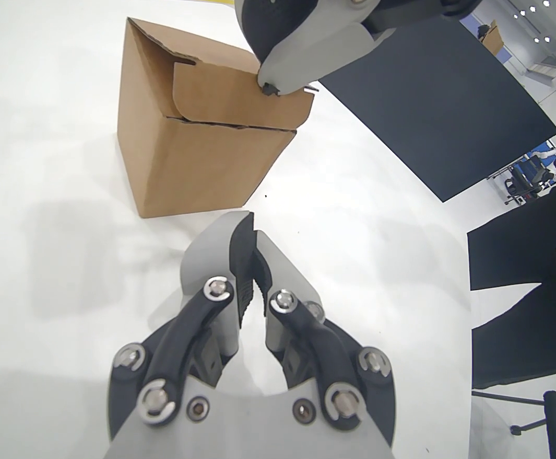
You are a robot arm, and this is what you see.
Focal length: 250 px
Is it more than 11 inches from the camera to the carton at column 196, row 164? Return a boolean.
false
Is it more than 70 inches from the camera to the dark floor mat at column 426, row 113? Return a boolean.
false
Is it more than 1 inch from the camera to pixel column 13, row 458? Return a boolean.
true
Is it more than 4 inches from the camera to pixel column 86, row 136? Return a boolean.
true
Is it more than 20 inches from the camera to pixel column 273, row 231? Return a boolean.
false
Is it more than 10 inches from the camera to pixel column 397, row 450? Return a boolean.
false
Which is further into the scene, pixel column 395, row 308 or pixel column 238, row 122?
pixel column 395, row 308
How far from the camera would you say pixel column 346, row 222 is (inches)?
10.9 inches
